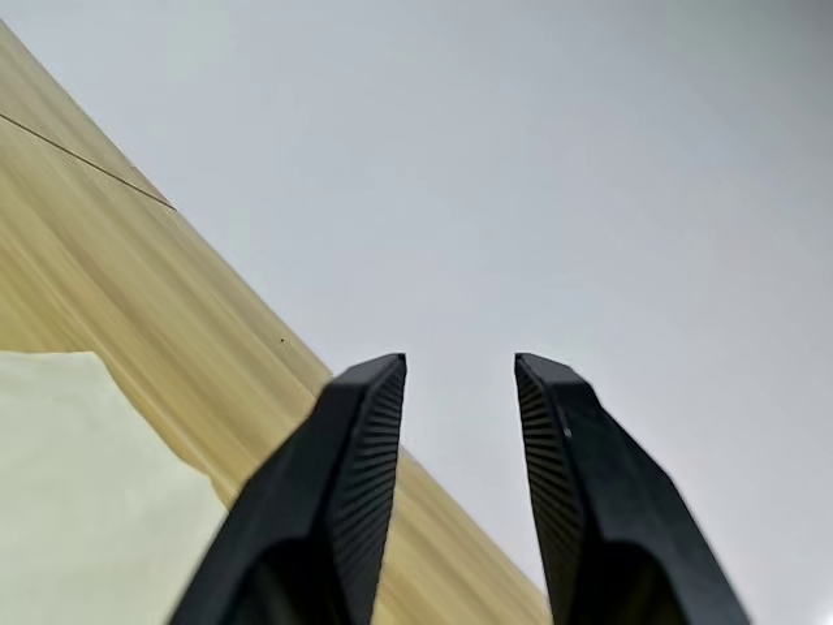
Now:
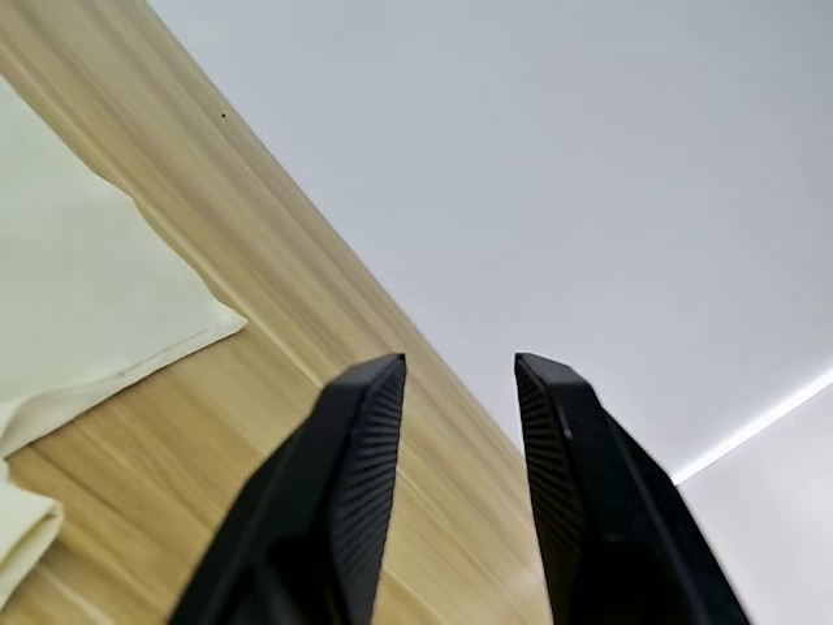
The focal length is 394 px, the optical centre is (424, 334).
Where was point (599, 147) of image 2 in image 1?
[616, 323]
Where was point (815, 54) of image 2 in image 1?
[804, 210]
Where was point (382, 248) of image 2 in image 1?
[424, 437]
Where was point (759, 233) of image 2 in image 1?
[807, 377]
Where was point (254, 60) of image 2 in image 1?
[306, 298]
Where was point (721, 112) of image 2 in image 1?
[727, 277]
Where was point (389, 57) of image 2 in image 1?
[415, 280]
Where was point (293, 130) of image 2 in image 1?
[338, 346]
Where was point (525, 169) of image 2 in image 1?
[550, 350]
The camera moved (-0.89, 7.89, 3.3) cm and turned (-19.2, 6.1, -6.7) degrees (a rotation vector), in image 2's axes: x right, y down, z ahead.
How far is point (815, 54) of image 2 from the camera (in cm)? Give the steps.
Match in image 1: (804, 210)
Lens distortion: too large to triangulate
Depth: about 53.2 cm
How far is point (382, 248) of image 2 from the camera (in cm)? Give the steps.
Match in image 1: (424, 437)
Lens distortion: small
Without the rotation = (424, 437) rotated by (19.2, -6.1, 6.7) degrees = (378, 300)
Disparity in y = 300 - 248 = 52 px
Pixels from centre = 300 - 334 = -34 px
Depth = (focal length * move down - pixels from centre * move ahead) / disparity = (394 * 7.89 - (-34) * 3.3) / 52 = (3108.66 - (-112.2)) / 52 = 3220.86 / 52 = 61.9 cm
